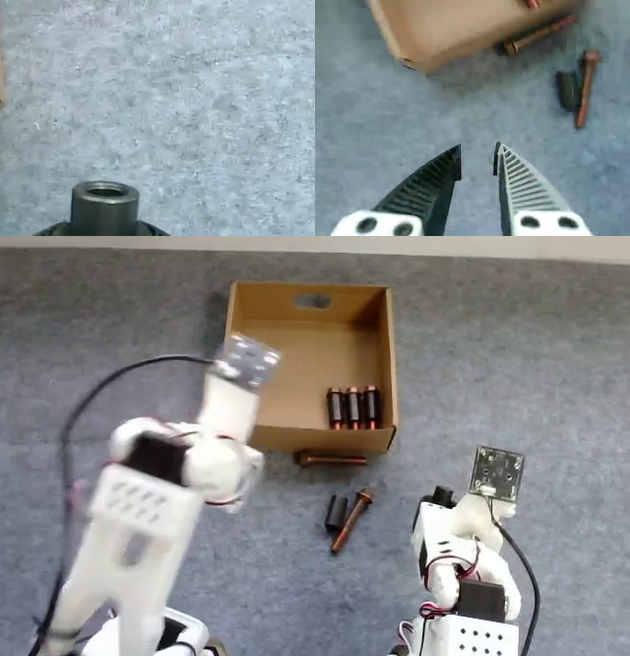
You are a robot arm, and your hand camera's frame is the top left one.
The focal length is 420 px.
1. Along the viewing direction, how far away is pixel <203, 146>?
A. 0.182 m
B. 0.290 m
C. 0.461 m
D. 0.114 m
A.
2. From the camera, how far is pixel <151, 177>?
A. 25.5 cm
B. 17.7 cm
B.
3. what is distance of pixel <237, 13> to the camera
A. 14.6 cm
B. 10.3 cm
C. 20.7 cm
C.
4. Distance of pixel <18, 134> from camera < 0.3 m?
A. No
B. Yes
B.
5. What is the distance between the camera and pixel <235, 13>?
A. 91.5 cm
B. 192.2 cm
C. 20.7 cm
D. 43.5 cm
C.
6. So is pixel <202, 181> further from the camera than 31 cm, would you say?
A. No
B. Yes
A.
